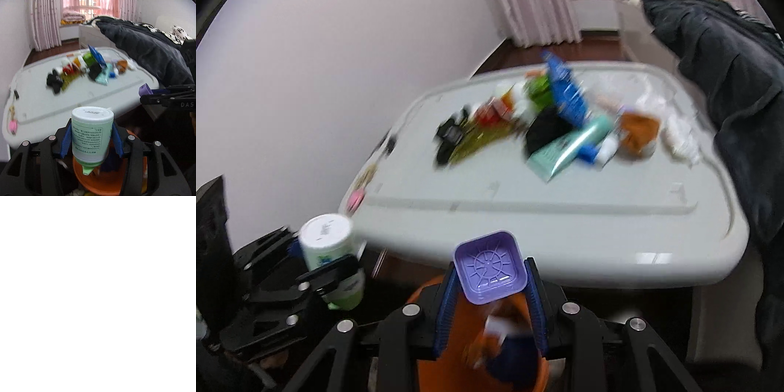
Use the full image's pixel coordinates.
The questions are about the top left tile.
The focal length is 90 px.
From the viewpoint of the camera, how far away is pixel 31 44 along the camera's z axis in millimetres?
1283

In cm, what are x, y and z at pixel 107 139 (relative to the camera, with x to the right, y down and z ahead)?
(1.1, 4.5, 9.3)

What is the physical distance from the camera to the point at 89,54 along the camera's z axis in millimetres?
339

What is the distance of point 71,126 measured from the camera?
0.098 meters

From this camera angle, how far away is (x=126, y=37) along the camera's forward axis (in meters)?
0.475

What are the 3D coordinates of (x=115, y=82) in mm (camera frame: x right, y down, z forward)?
(66, -58, 338)

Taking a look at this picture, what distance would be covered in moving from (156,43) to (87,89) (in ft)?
1.414

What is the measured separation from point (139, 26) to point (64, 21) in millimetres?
1639

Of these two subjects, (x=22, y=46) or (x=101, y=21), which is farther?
(x=22, y=46)

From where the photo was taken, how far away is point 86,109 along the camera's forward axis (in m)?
0.111

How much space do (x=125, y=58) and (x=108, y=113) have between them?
467 mm

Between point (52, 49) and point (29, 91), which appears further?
point (52, 49)

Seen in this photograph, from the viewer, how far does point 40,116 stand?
0.221 meters

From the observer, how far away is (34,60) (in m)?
1.252

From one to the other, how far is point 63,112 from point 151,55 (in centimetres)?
47.0

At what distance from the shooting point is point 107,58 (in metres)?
0.472

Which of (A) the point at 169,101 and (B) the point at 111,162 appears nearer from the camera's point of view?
(A) the point at 169,101
